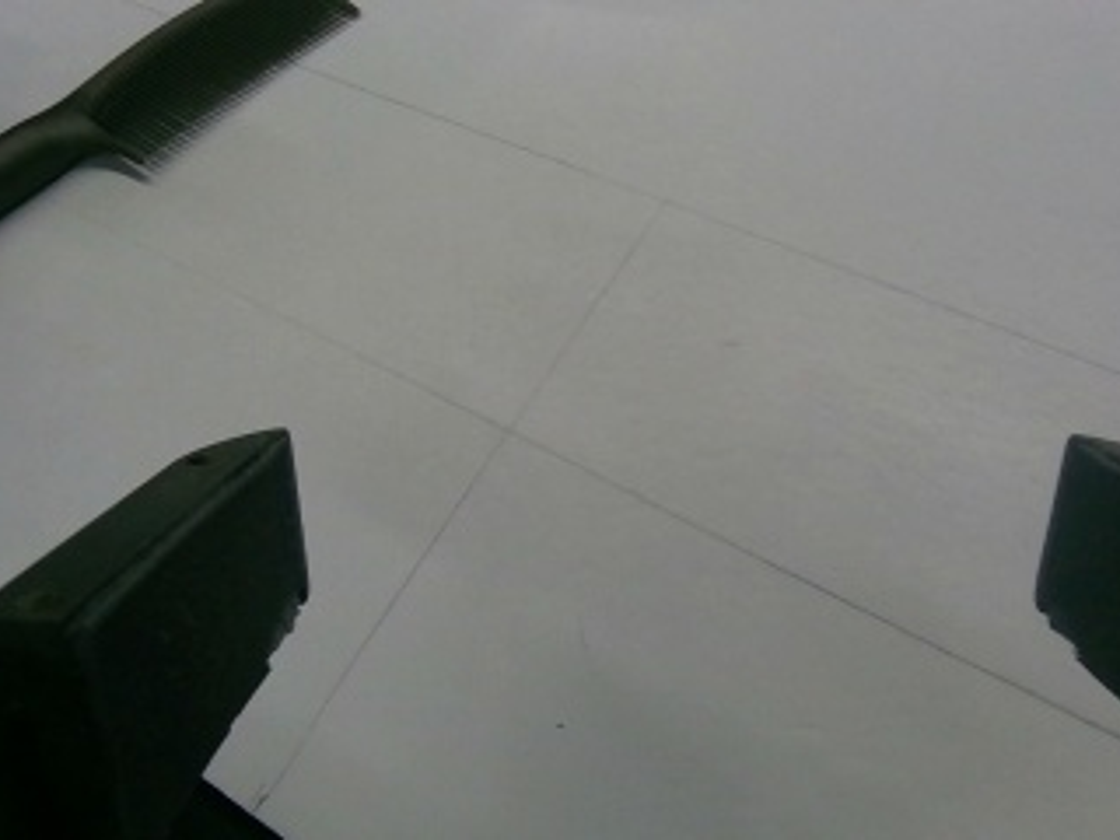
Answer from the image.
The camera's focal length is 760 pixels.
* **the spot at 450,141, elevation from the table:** 0 centimeters.
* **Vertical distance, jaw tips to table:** 8 centimeters.
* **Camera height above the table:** 19 centimeters.
